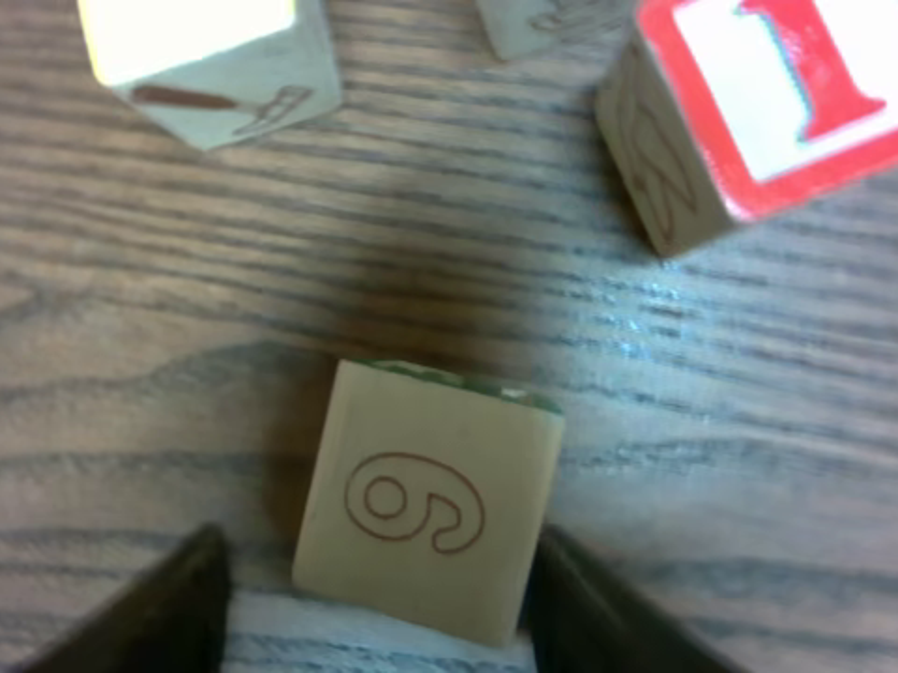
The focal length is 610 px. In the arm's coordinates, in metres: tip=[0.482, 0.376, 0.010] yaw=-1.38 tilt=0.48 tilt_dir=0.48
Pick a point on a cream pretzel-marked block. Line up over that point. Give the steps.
Cream pretzel-marked block: pixel (221, 64)
Going straight down, the gripper lands at: (375, 556)
Gap right in the picture: about -0.020 m
Gap up in the picture: about 0.072 m
Picture right, in the arm's axes = (cos(yaw), sin(yaw)) = (cos(-1.38), sin(-1.38)) = (0.190, -0.982)
Picture up, in the arm's axes = (-sin(yaw), cos(yaw)) = (0.982, 0.190)
Move = gap right * picture right + gap up * picture up = -0.020 * (0.190, -0.982) + 0.072 * (0.982, 0.190) = (0.067, 0.033) m
New position = tip + move = (0.482, 0.376) + (0.067, 0.033) = (0.549, 0.409) m
Length of the move = sqrt(0.067^2 + 0.033^2) = 0.075 m
Lined up already (within 0.02 m)? 0.075 >= 0.02, so no
